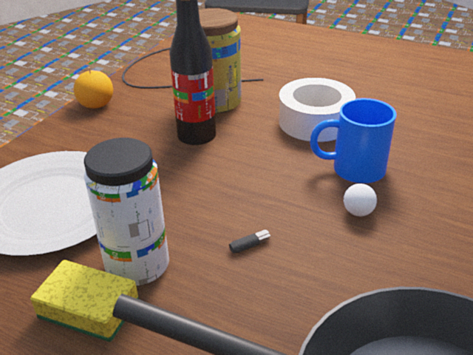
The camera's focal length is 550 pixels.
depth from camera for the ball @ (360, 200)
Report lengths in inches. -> roughly 26.0 inches
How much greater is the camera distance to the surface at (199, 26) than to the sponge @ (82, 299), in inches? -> roughly 7.5 inches
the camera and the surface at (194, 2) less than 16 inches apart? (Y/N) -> N
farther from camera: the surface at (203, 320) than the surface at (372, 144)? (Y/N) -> N
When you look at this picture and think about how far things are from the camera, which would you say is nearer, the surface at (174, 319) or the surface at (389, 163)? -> the surface at (174, 319)
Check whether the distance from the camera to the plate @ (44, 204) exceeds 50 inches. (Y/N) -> N
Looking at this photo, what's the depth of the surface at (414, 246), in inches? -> roughly 25.2 inches
